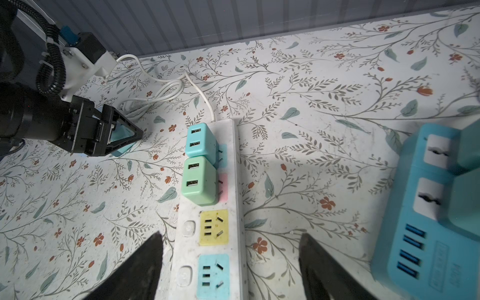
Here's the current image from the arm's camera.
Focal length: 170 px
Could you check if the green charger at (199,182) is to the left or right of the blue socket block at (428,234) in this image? Left.
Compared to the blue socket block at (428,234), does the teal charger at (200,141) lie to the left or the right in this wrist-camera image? Left.
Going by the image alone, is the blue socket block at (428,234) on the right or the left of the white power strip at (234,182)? Right.
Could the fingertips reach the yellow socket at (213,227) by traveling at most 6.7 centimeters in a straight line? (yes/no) No.
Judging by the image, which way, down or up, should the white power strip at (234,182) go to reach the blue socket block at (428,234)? Down.
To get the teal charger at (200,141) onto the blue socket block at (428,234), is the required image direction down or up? Down.
